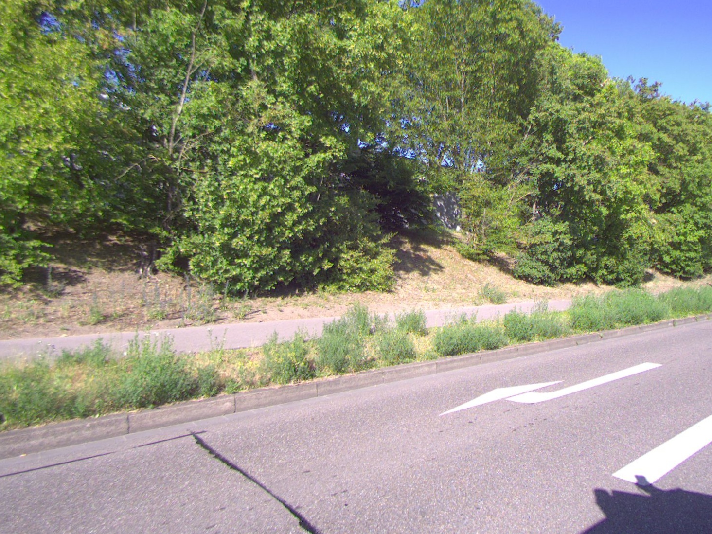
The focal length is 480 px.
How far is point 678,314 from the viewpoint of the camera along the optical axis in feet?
41.7

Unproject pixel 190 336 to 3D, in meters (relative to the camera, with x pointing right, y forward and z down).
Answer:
(-2.60, 7.83, 1.06)

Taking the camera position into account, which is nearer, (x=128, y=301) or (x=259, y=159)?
(x=128, y=301)

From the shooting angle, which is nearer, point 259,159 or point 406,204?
point 259,159

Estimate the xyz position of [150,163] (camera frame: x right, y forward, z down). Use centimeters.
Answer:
(-408, 990, -200)

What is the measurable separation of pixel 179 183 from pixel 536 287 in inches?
480

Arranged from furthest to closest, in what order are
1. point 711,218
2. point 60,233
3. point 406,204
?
1. point 711,218
2. point 406,204
3. point 60,233

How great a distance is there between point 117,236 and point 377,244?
21.3ft

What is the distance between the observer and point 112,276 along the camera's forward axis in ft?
33.4

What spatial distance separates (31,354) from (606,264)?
20.7 metres

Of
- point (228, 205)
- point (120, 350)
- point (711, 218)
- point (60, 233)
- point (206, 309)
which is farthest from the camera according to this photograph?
point (711, 218)

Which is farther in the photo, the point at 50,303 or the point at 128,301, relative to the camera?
the point at 128,301

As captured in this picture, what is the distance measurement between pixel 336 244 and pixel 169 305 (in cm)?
467

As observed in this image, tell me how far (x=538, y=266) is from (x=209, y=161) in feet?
40.0

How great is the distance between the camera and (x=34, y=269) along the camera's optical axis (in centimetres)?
967

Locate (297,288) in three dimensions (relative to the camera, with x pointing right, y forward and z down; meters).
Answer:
(-1.37, 11.49, 0.48)

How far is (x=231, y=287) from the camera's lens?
34.6 feet

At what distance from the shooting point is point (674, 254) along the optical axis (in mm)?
27511

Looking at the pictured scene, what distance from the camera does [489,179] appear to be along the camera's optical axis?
19791mm

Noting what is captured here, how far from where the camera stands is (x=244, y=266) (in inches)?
416

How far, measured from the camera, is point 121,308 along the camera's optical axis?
30.0 feet

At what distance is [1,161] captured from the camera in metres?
8.15

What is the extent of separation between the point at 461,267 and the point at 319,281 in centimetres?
673
